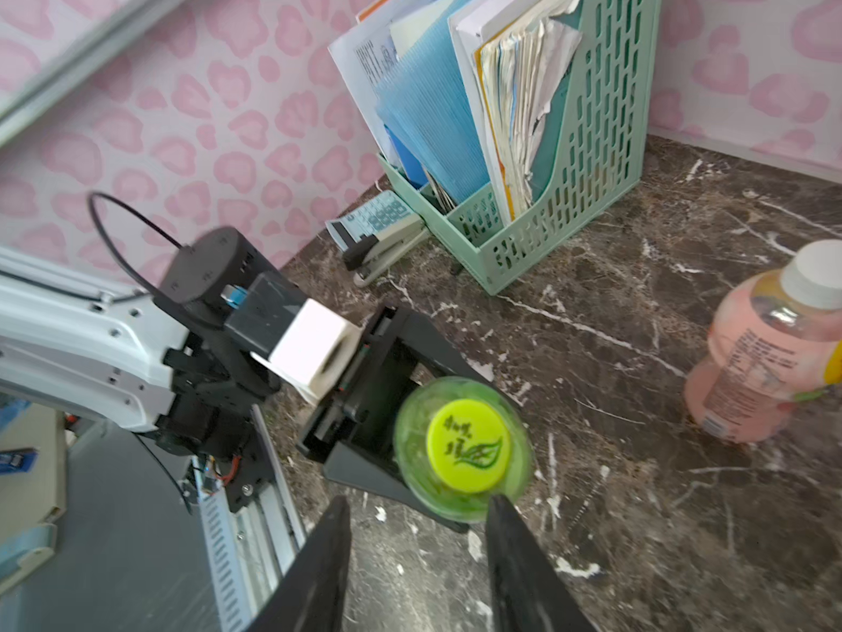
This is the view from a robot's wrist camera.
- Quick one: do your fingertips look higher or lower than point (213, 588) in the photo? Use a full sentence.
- In the photo, the fingertips appear higher than point (213, 588).
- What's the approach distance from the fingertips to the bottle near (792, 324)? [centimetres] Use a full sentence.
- The gripper's remaining advance to be level with the bottle near (792, 324) is 11.8 centimetres.
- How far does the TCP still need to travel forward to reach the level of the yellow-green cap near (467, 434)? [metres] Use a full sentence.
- Depth-wise, along the approach, the yellow-green cap near (467, 434) lies in front of the fingers by 0.033 metres.
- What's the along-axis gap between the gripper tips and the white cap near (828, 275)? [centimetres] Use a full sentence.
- Along where the gripper points, the separation between its tips and the white cap near (828, 275) is 10.8 centimetres.
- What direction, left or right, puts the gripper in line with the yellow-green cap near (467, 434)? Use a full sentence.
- Aligning the TCP with the yellow-green cap near (467, 434) requires a shift to the right.
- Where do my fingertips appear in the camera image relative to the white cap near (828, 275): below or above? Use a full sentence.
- The fingertips appear below the white cap near (828, 275) in the camera image.
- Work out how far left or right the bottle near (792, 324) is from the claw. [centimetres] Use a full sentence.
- Seen from the wrist camera, the bottle near (792, 324) is offset from the fingertips by 21.2 centimetres right.
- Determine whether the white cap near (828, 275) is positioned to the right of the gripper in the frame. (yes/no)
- Yes.
